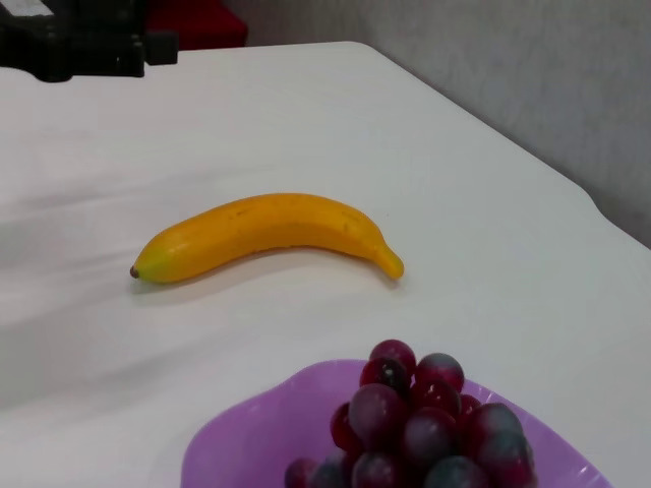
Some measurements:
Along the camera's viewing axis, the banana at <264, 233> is 460 millimetres out.
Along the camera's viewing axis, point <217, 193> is 532 millimetres out.
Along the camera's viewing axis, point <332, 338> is 421 millimetres out.
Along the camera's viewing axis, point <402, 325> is 440 millimetres out.
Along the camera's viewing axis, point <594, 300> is 500 millimetres out.
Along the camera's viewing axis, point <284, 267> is 468 millimetres out.
